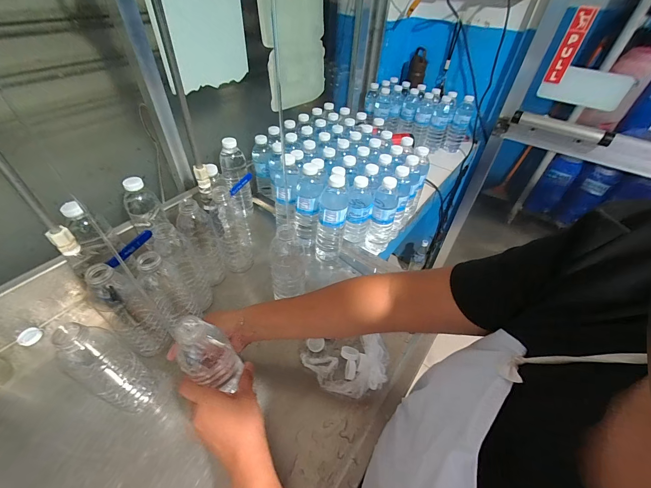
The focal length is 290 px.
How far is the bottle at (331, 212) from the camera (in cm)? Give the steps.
Endpoints: (338, 174), (324, 261)
Real span ≈ 19.5 cm
Span in pixels = √((338 − 324)² + (261 − 174)²) = 88 px
Depth = focal length × real span / span in pixels = 290 × 19.5 / 88 = 64.3 cm
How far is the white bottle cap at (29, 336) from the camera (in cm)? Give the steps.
Endpoints: (18, 344), (41, 329)
Real span ≈ 5.1 cm
Span in pixels = √((41 − 18)² + (344 − 329)²) = 27 px
Depth = focal length × real span / span in pixels = 290 × 5.1 / 27 = 54.8 cm
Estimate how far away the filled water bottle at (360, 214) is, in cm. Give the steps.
Endpoints: (364, 176), (354, 245)
Real span ≈ 16.9 cm
Span in pixels = √((364 − 354)² + (245 − 176)²) = 70 px
Depth = focal length × real span / span in pixels = 290 × 16.9 / 70 = 70.0 cm
